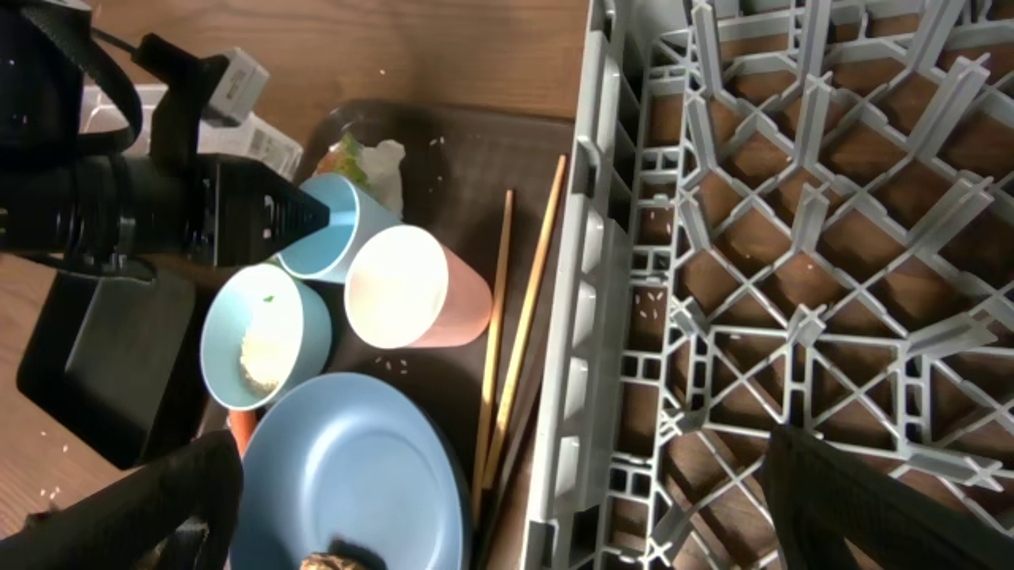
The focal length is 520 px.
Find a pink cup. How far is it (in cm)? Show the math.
Location: (417, 293)
Opposite edges: (415, 226), (418, 345)
Size in the image = √((418 − 415)² + (345 − 226)²) = 119 px
Actual size ≈ 7.3 cm
Depth = focal length × actual size / size in the image = 520 × 7.3 / 119 = 31.9 cm
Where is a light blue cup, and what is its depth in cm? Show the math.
Location: (319, 258)
Opposite edges: (295, 276), (361, 190)
Size in the image = √((361 − 295)² + (276 − 190)²) = 108 px
Actual size ≈ 7.6 cm
Depth = focal length × actual size / size in the image = 520 × 7.6 / 108 = 36.6 cm
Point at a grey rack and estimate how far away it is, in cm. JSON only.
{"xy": [653, 41], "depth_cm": 34.6}
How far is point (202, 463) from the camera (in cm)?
8.0
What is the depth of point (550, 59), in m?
0.41
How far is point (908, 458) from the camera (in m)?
0.24
